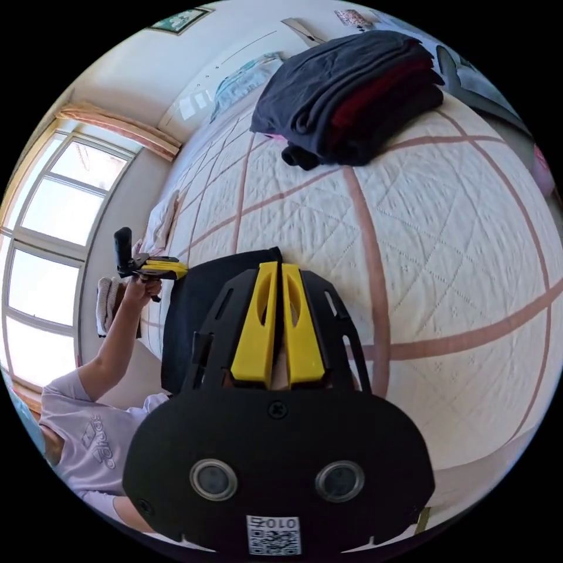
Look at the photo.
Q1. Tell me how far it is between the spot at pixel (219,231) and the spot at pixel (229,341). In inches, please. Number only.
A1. 10.6

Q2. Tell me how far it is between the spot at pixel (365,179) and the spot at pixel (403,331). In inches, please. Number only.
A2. 5.8

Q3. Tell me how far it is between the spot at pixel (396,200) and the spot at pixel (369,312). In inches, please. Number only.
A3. 4.1

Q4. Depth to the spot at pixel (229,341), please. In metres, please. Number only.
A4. 0.069

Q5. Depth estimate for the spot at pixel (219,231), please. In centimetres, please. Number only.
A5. 28.7

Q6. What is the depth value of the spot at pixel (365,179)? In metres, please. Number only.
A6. 0.136

